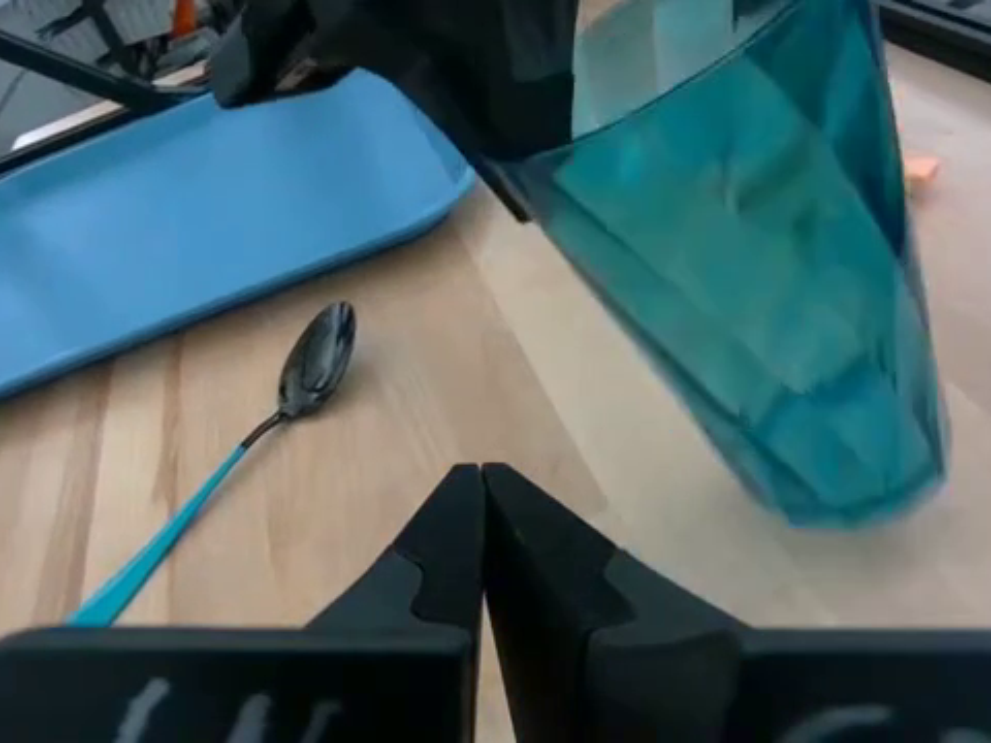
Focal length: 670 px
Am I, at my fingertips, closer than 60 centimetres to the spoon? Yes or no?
yes
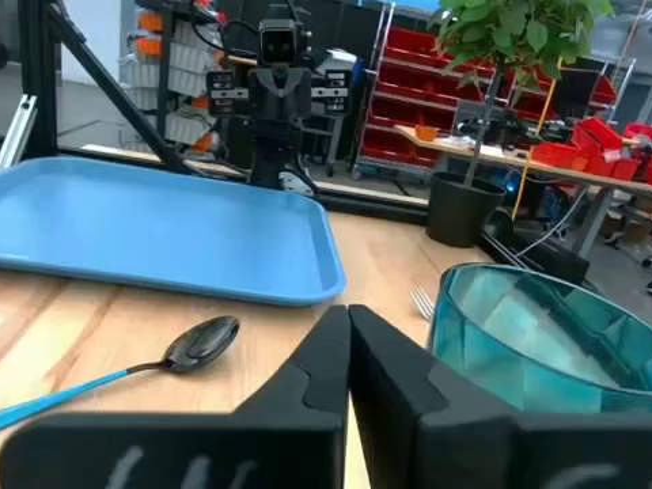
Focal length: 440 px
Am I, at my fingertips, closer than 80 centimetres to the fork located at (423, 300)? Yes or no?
yes
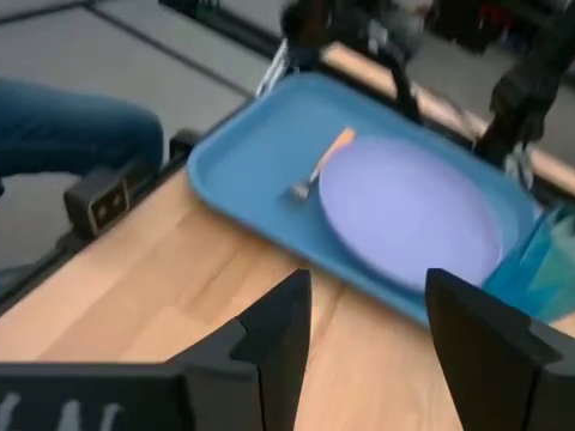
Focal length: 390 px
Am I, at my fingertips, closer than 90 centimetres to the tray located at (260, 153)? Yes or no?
yes
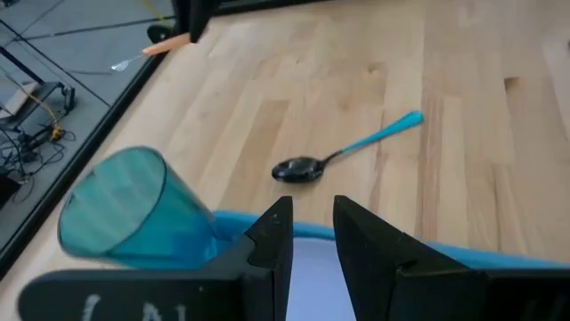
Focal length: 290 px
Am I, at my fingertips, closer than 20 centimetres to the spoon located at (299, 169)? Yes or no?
no
